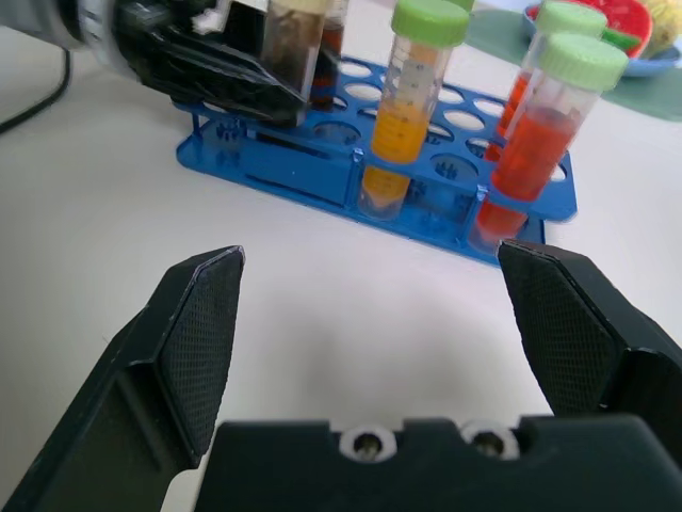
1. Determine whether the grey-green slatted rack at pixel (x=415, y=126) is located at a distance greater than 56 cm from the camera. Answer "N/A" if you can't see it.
N/A
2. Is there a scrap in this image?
no
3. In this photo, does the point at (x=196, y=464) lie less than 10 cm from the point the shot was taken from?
yes
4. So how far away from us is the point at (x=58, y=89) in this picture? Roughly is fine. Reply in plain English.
It's roughly 30 cm from the lens.
